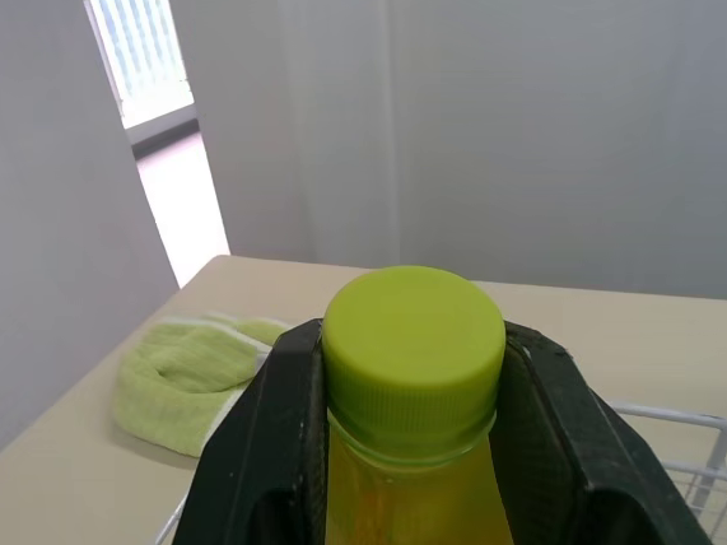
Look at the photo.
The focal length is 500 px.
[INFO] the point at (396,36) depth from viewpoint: 76.8 centimeters
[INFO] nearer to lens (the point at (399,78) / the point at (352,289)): the point at (352,289)
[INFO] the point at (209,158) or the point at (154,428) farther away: the point at (209,158)
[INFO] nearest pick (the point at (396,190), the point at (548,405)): the point at (548,405)
